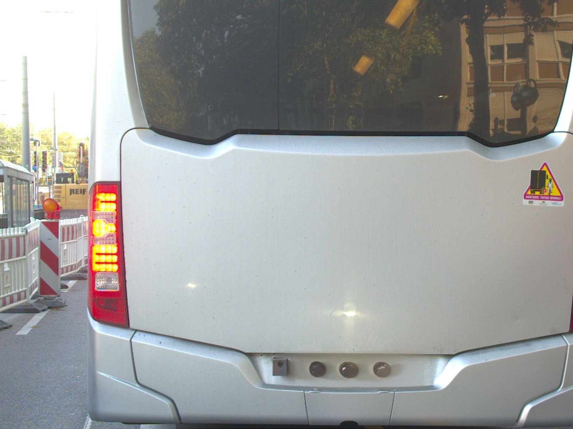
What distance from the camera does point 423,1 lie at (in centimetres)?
572

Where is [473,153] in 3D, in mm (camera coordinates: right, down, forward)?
(867, -283, 5715)

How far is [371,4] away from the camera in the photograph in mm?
5708

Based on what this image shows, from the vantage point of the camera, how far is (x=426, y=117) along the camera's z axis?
5.71 meters

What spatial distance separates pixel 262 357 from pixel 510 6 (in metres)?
1.98

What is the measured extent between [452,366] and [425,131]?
1101mm

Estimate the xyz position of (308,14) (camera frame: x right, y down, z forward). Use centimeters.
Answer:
(10, -93, 570)

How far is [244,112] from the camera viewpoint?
5.69 meters

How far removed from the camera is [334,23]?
570cm

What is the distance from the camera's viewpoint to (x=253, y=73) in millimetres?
5687

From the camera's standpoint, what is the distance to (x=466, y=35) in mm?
5738

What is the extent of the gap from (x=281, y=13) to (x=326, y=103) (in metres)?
0.46

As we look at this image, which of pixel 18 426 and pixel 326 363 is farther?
pixel 18 426

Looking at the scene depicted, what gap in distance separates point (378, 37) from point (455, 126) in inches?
21.4

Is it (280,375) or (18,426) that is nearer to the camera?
(280,375)

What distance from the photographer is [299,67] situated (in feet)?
18.6

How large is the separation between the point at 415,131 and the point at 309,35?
66cm

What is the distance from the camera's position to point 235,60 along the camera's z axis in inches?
226

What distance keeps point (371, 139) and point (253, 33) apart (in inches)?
29.0

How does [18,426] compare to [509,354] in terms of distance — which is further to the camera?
[18,426]

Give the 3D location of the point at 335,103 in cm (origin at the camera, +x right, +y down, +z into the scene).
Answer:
(23, -51, 569)
